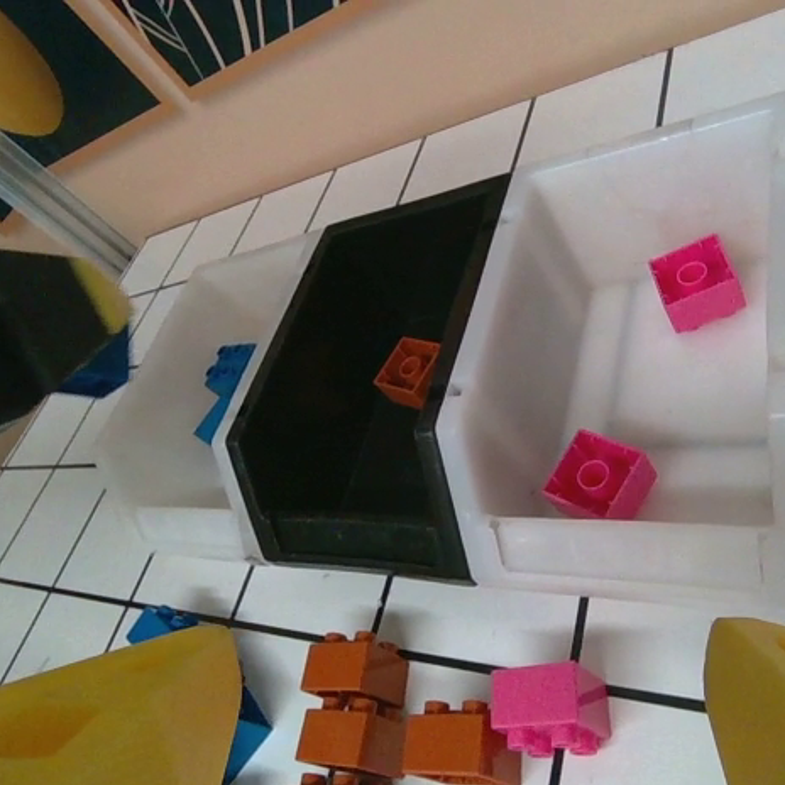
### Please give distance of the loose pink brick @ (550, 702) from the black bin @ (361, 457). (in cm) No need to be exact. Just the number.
19

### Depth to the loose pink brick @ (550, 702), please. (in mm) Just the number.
218

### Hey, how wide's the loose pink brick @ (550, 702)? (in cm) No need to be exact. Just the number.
3

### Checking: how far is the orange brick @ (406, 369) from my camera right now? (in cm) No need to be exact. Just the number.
36

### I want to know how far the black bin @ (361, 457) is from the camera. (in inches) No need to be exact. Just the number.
15

